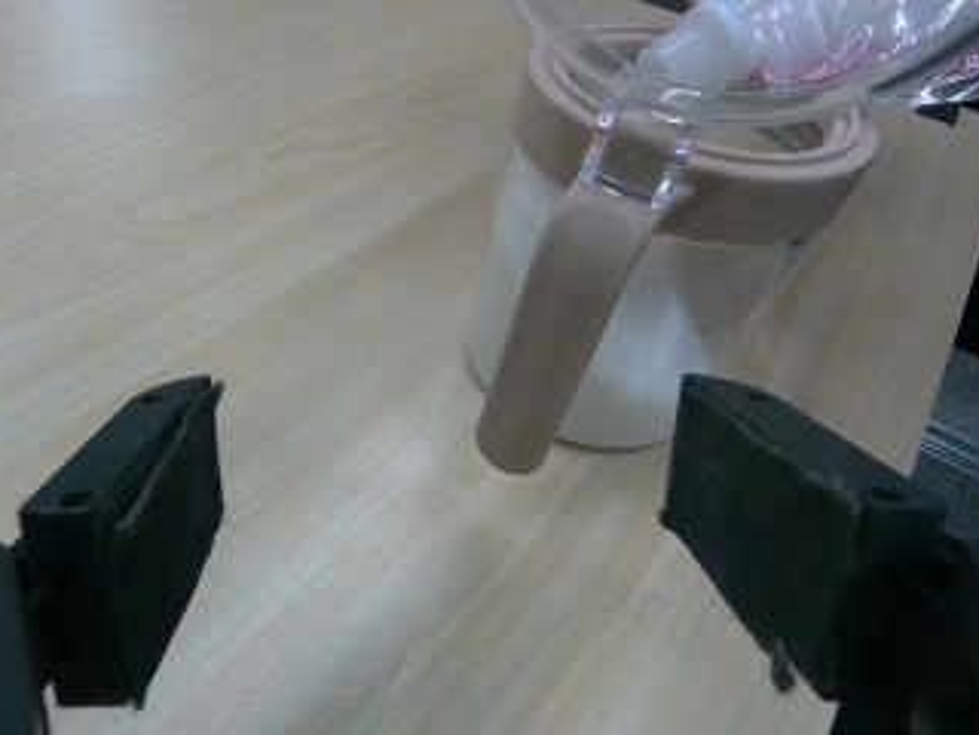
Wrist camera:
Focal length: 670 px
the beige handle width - 1.7 cm.
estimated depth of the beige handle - 12.1 cm.
